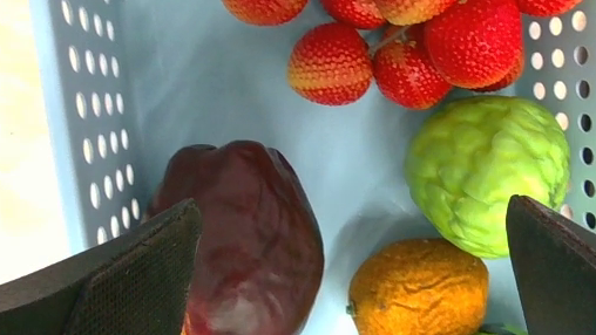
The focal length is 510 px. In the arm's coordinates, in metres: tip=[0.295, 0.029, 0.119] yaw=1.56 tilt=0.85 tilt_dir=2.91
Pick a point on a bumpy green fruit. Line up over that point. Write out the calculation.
Bumpy green fruit: at (488, 154)
Going straight down, the gripper lands at: (304, 171)
Offset right in the image ≈ 0.063 m
Offset up in the image ≈ 0.013 m
Image right, in the arm's axes = (cos(yaw), sin(yaw)) = (cos(1.56), sin(1.56)) = (0.011, 1.000)
Image up, in the arm's axes = (-sin(yaw), cos(yaw)) = (-1.000, 0.011)
Move = offset right · image right + offset up · image up = 0.063 · (0.011, 1.000) + 0.013 · (-1.000, 0.011) = (-0.012, 0.063) m
New position = tip + move = (0.295, 0.029) + (-0.012, 0.063) = (0.283, 0.092) m
Length of the move = √((-0.012)² + 0.063²) = 0.064 m
Lined up before moving (within 0.02 m)? 0.064 ≥ 0.02, so no
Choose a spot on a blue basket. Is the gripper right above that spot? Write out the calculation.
Blue basket: at (163, 75)
Going straight down, the gripper lands at: (304, 171)
Offset right in the image ≈ -0.065 m
Offset up in the image ≈ 0.045 m
Image right, in the arm's axes = (cos(yaw), sin(yaw)) = (cos(1.56), sin(1.56)) = (0.011, 1.000)
Image up, in the arm's axes = (-sin(yaw), cos(yaw)) = (-1.000, 0.011)
Move = offset right · image right + offset up · image up = -0.065 · (0.011, 1.000) + 0.045 · (-1.000, 0.011) = (-0.046, -0.065) m
New position = tip + move = (0.295, 0.029) + (-0.046, -0.065) = (0.249, -0.036) m
Length of the move = √((-0.046)² + (-0.065)²) = 0.080 m
Lined up (within 0.02 m)? 0.080 ≥ 0.02, so no
